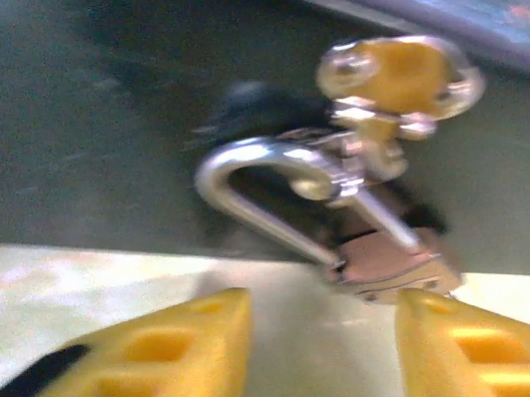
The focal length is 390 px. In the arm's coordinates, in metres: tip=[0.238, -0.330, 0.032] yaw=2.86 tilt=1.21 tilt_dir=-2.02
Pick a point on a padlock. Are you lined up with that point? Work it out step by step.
Padlock: pixel (388, 261)
Spot straight below the gripper: (295, 306)
Offset right in the image ~ 0.013 m
Offset up in the image ~ 0.005 m
Image right, in the arm's axes = (cos(yaw), sin(yaw)) = (cos(2.86), sin(2.86)) = (-0.961, 0.278)
Image up, in the arm's axes = (-sin(yaw), cos(yaw)) = (-0.278, -0.961)
Move = offset right * image right + offset up * image up = 0.013 * (-0.961, 0.278) + 0.005 * (-0.278, -0.961) = (-0.014, -0.001) m
Target = tip + move = (0.238, -0.330) + (-0.014, -0.001) = (0.224, -0.331) m
Distance to move = sqrt((-0.014)**2 + (-0.001)**2) = 0.014 m
Lined up (within 0.02 m)? 0.014 < 0.02, so yes
